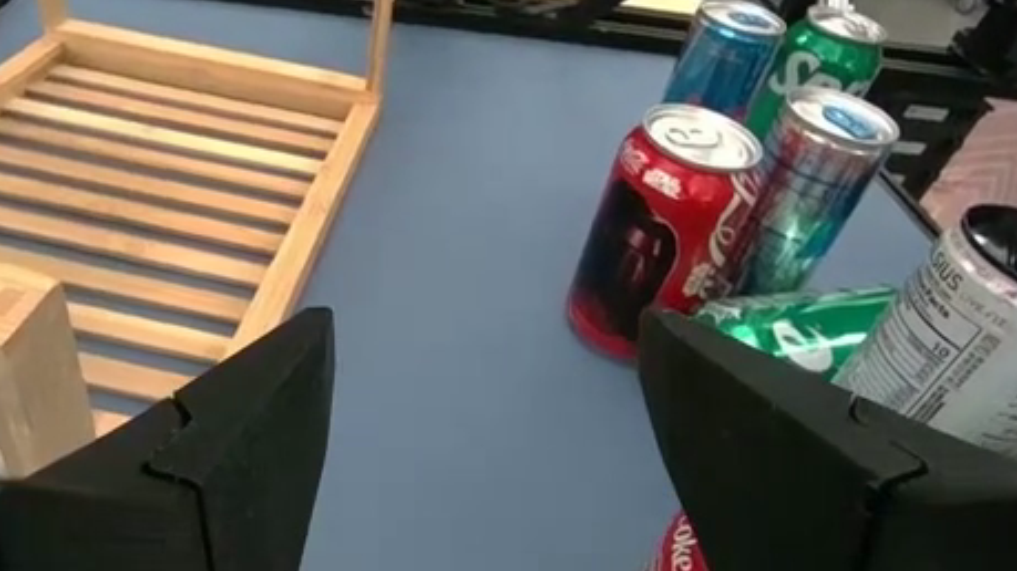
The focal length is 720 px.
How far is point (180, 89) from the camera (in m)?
0.53
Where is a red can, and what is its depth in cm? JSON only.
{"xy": [683, 187], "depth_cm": 31.3}
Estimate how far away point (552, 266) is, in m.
0.44
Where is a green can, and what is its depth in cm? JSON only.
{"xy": [829, 52], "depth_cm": 45.4}
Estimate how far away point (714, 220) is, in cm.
31.5
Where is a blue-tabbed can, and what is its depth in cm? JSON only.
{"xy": [736, 29], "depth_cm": 41.1}
